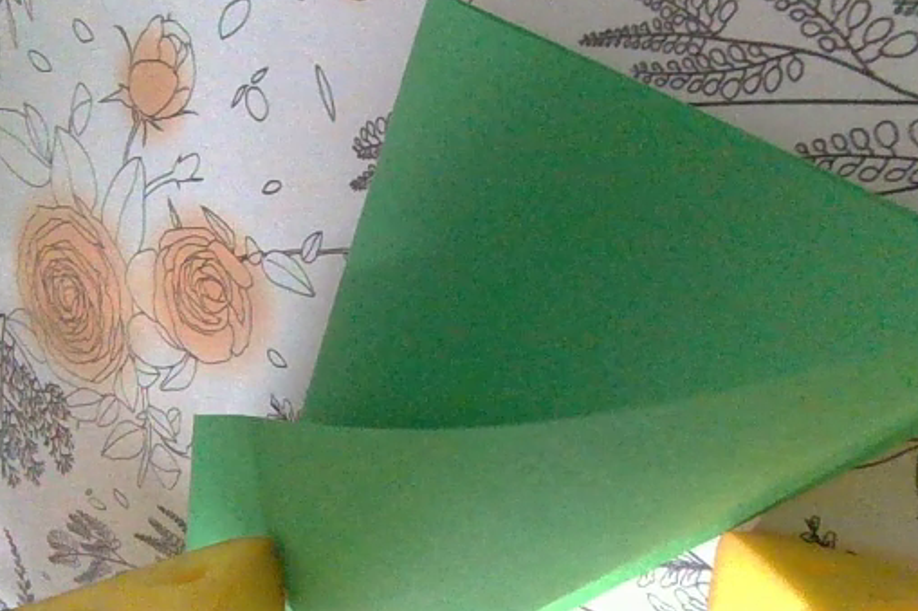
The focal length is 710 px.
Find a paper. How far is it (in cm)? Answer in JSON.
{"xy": [632, 319], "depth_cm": 8.5}
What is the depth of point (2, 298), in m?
0.16
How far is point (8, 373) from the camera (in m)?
0.17
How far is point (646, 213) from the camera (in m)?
0.08
